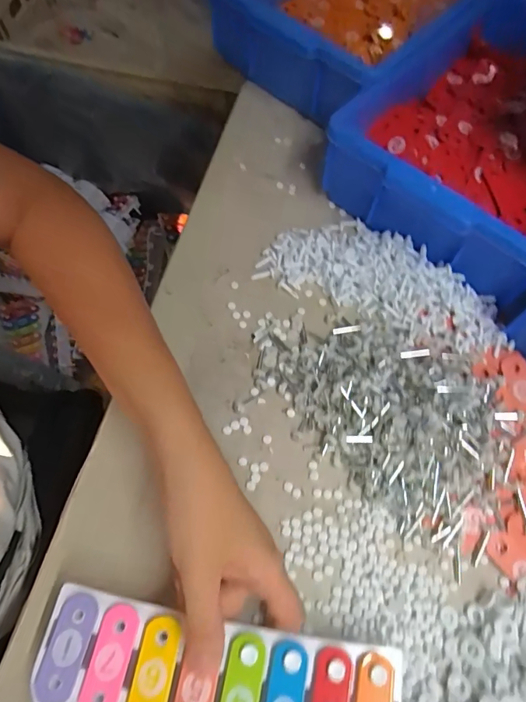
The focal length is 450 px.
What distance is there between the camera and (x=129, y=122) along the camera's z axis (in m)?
0.952

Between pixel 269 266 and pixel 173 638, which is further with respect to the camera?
pixel 269 266

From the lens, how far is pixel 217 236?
1.509ft

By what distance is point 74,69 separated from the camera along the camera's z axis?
3.193ft

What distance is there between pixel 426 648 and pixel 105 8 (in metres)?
1.479

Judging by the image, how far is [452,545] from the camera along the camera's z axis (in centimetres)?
34.0

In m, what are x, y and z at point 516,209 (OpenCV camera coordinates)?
(0.257, -0.142, 0.440)

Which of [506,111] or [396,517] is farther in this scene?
[506,111]

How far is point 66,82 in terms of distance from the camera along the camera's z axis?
97.1 cm

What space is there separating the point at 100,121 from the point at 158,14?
338 mm

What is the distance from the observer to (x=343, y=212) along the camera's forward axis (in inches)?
19.26

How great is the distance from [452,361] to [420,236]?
0.428 ft

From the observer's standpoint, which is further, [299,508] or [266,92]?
[266,92]

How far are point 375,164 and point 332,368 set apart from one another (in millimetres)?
188

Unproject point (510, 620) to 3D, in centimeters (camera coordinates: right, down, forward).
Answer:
(18.0, 19.6, 31.1)

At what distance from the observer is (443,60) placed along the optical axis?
50.1cm

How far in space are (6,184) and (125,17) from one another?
1051 mm

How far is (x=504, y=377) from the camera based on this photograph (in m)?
0.391

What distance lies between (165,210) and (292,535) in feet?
3.165

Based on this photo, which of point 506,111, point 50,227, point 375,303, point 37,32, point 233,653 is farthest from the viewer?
point 37,32

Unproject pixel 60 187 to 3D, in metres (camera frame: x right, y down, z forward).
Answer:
(-0.160, -0.130, 0.370)

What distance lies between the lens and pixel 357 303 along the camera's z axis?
1.435 feet

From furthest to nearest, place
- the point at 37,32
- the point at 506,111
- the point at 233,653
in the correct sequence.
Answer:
the point at 37,32
the point at 506,111
the point at 233,653
